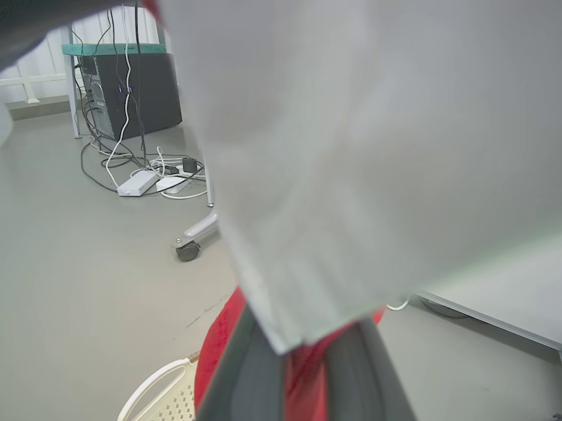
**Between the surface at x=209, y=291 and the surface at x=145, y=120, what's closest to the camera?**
Should be the surface at x=209, y=291.

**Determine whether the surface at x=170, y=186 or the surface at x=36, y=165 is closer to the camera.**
The surface at x=170, y=186, it seems.

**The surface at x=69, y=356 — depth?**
The camera is 0.61 m from the surface at x=69, y=356.

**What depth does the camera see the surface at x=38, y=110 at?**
I'd say 2.24 m.

